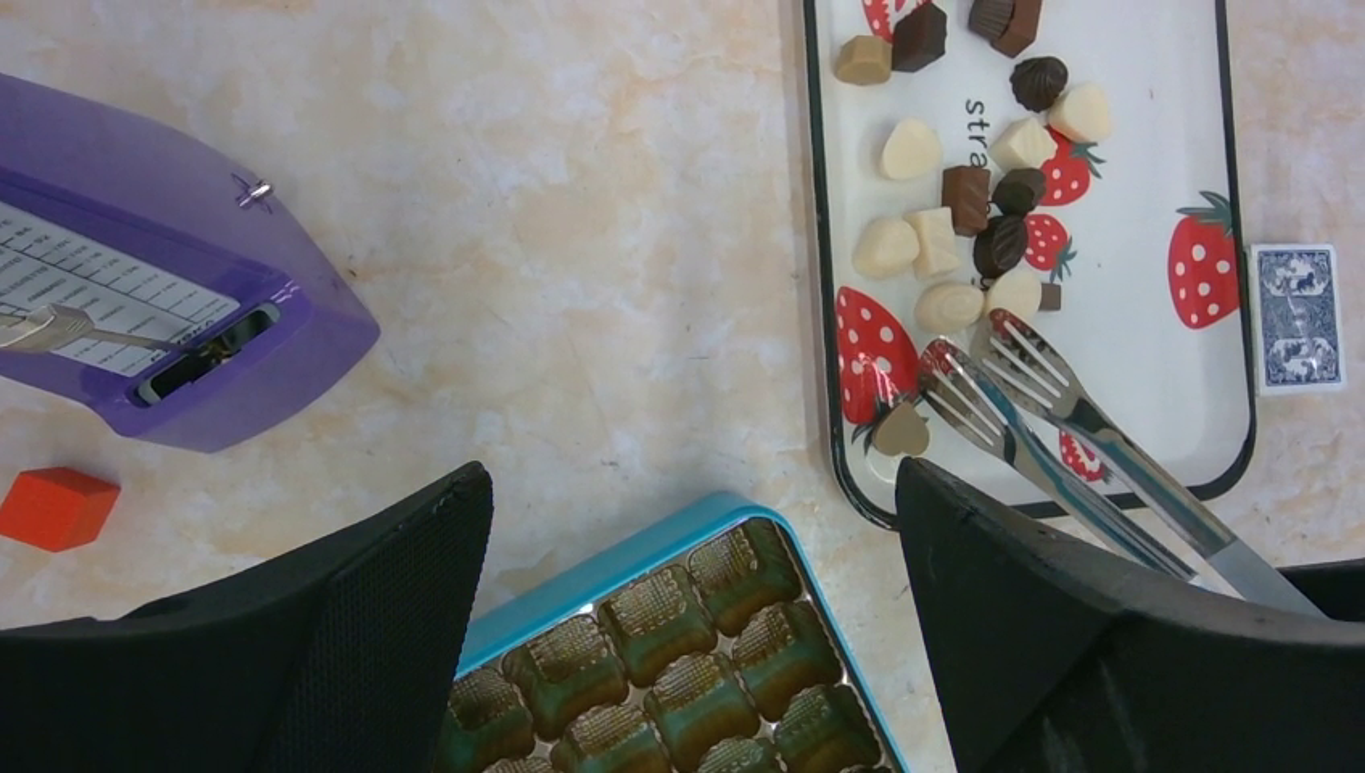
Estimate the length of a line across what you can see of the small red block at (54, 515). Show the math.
Real size ≈ 3.3 cm
Endpoints: (43, 550), (70, 467)
Size in pixels = √((70 − 43)² + (550 − 467)²) = 87 px
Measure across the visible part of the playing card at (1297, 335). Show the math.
Real size ≈ 8.7 cm
Endpoints: (1291, 246), (1302, 392)
Size in pixels = √((1302 − 1291)² + (392 − 246)²) = 146 px
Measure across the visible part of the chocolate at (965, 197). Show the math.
Real size ≈ 3.6 cm
Endpoints: (965, 166), (965, 235)
Size in pixels = 235 − 166 = 69 px
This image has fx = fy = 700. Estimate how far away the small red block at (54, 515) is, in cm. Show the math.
Distance from the camera = focal length × real size / size in pixels = 700 × 3.3 / 87 = 26.6 cm
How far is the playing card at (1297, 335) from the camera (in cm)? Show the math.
Distance from the camera = focal length × real size / size in pixels = 700 × 8.7 / 146 = 41.7 cm
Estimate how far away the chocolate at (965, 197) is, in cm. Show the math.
Distance from the camera = focal length × real size / size in pixels = 700 × 3.6 / 69 = 36.5 cm
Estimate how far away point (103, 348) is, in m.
0.21
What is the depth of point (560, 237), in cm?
34.0
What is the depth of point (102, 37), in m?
0.30
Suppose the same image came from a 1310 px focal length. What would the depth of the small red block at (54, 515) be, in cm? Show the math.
Distance from the camera = focal length × real size / size in pixels = 1310 × 3.3 / 87 = 49.7 cm
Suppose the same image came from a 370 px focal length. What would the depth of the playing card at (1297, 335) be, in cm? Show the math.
Distance from the camera = focal length × real size / size in pixels = 370 × 8.7 / 146 = 22.0 cm
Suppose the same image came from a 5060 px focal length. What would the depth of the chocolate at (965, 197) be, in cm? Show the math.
Distance from the camera = focal length × real size / size in pixels = 5060 × 3.6 / 69 = 264.0 cm
